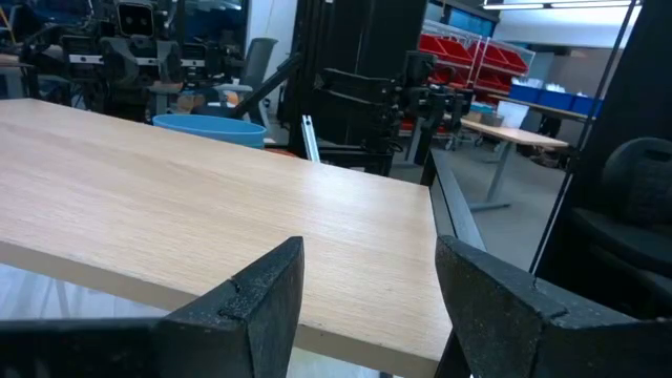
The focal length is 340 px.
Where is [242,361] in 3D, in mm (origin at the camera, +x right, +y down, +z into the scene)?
(-16, 28, 56)

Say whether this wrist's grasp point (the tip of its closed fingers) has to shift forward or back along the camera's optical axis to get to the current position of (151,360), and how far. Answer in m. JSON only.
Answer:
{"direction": "back", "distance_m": 0.073}

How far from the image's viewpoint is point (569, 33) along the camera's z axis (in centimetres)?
290.4

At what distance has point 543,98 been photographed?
2946 millimetres

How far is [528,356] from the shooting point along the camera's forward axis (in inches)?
2.45

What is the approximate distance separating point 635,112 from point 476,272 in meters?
0.775

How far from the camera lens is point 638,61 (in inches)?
24.04

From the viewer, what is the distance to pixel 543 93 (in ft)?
9.637

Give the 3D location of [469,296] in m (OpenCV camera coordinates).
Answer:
(0.032, 0.026, 0.083)

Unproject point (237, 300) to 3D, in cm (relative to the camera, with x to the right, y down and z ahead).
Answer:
(-1.9, 2.1, 6.5)

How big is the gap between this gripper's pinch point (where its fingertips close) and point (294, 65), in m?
0.749

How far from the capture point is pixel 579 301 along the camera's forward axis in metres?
0.064

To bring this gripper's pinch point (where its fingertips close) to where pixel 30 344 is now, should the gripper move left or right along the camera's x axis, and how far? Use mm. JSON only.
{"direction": "left", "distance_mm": 43}

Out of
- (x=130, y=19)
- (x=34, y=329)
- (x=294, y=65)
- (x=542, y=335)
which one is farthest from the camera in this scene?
(x=294, y=65)

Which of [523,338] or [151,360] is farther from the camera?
[523,338]

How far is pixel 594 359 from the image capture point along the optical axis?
48 mm

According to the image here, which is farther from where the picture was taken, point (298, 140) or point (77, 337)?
point (298, 140)

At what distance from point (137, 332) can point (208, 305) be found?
0.030 metres

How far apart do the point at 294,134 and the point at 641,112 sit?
0.692 m

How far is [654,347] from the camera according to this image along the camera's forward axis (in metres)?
0.040

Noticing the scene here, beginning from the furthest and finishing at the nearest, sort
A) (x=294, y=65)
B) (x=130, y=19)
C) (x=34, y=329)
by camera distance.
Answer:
(x=294, y=65) → (x=130, y=19) → (x=34, y=329)

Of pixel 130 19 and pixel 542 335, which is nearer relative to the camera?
pixel 542 335

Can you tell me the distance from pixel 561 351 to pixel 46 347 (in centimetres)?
7.0

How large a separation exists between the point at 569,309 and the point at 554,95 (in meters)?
3.483

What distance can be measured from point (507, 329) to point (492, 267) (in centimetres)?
1.6

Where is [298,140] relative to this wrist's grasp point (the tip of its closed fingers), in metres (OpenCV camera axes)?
(-0.107, -0.145, 0.705)

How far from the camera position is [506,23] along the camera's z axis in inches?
118.79
